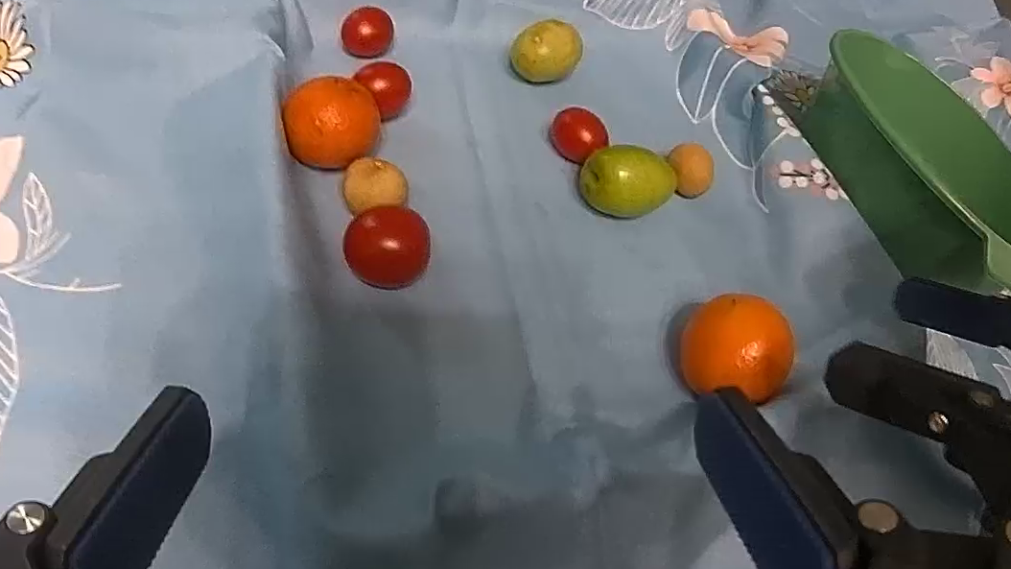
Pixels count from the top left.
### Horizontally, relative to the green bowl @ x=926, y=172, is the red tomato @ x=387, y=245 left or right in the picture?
Left

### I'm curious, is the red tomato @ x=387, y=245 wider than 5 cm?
Nope

